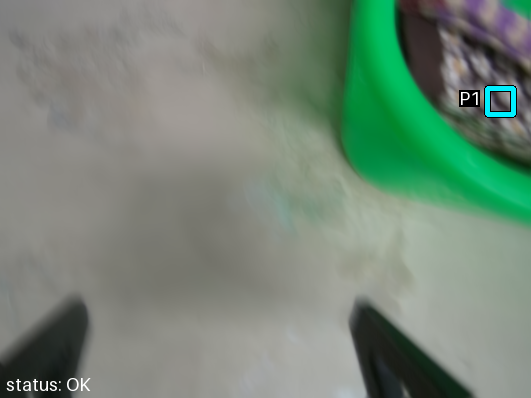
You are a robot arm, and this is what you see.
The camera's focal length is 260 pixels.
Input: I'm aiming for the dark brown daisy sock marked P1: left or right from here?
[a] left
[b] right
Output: [b]
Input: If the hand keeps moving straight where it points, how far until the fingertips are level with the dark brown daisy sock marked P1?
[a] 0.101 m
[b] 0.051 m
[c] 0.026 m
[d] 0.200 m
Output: [a]
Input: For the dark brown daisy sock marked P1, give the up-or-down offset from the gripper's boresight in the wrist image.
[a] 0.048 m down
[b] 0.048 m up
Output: [b]
